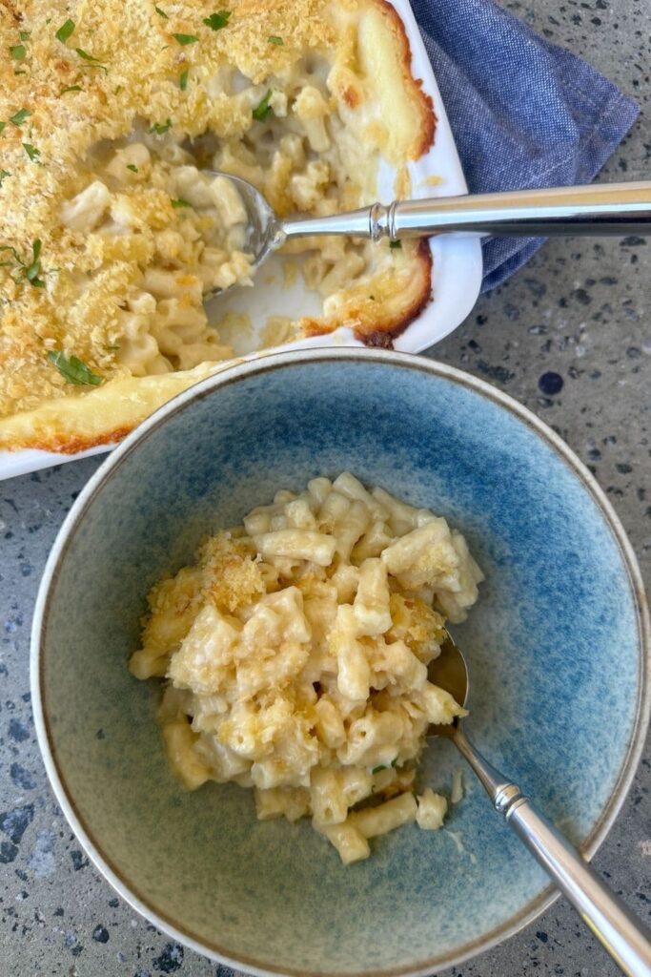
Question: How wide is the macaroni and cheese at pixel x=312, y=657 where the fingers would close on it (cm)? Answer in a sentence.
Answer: The macaroni and cheese at pixel x=312, y=657 is roughly 11.1 cm across.

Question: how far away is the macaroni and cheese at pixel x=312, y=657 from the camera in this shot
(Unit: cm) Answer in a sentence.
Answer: The macaroni and cheese at pixel x=312, y=657 sits 42.7 cm from the camera.

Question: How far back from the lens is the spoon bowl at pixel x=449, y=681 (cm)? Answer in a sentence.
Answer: The camera's distance to the spoon bowl at pixel x=449, y=681 comes out to 45.3 cm.

